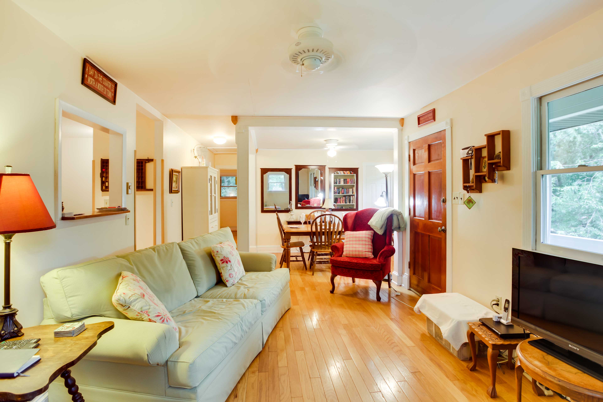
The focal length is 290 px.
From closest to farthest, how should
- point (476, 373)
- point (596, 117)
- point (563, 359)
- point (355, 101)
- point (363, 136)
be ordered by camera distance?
1. point (563, 359)
2. point (596, 117)
3. point (476, 373)
4. point (355, 101)
5. point (363, 136)

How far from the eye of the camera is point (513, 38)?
2.02 meters

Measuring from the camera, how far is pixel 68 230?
2068mm

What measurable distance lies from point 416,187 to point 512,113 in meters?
1.61

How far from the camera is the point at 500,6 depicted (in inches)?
65.4

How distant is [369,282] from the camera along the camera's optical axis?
14.5 ft

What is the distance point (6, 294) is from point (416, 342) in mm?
2788

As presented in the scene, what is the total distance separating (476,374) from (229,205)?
784cm

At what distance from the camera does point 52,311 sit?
168 centimetres

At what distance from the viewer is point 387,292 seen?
13.0ft

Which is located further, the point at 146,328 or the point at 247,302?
the point at 247,302

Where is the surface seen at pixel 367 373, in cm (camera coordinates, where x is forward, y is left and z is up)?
(213, -48, -125)

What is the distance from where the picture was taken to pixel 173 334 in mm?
1604

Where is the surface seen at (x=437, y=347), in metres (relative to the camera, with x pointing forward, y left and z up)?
(2.48, -1.15, -1.24)

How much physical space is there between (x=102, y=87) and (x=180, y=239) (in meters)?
2.81

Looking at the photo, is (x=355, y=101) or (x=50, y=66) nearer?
(x=50, y=66)

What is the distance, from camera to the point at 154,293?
6.96 feet

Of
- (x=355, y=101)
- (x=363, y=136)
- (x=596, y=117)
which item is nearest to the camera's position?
(x=596, y=117)

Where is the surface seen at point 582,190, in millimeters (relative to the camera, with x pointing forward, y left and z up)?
(1883, -1796, 65)

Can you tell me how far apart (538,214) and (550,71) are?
991 millimetres

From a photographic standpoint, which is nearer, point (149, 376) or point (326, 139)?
point (149, 376)

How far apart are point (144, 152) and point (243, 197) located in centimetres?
152

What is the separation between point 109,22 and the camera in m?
1.81
